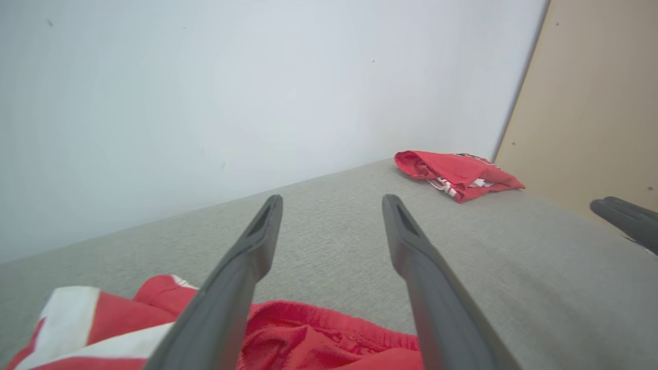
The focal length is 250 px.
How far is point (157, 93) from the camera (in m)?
0.398
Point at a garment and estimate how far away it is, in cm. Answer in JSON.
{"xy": [308, 339], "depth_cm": 15.5}
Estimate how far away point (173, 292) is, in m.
0.202
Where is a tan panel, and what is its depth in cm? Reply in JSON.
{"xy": [596, 103], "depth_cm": 82.8}
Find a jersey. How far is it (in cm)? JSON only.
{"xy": [457, 172], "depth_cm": 43.0}
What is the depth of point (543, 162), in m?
1.026
